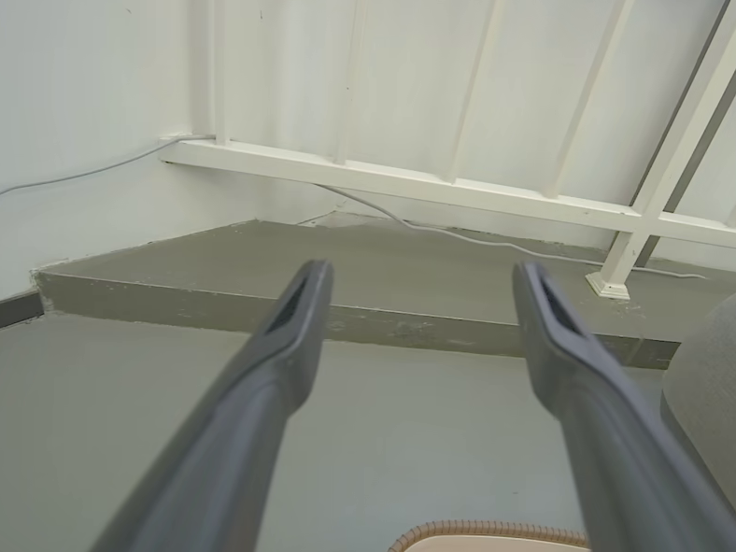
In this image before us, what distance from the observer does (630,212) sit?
809 millimetres

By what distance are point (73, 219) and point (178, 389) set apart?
0.293 metres

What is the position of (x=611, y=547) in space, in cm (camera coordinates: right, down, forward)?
(3.4, 3.8, 6.2)

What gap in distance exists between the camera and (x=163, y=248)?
0.798 meters

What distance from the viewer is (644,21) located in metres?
0.703

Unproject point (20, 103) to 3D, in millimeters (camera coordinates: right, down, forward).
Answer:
(-424, -211, 564)

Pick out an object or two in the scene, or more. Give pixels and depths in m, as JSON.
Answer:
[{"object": "white railing", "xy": [630, 219], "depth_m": 0.805}]

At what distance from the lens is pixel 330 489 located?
573 mm

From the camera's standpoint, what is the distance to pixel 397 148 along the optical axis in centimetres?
85.2

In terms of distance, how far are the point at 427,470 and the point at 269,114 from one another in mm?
640

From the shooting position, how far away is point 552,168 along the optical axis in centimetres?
83.4

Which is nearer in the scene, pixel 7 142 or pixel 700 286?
pixel 7 142

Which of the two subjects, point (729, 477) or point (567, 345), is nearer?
point (567, 345)

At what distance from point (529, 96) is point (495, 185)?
0.540 ft

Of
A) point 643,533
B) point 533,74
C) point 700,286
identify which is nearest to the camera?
point 643,533

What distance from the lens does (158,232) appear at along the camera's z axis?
801 millimetres

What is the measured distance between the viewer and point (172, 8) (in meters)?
0.624

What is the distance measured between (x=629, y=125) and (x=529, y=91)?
220 mm
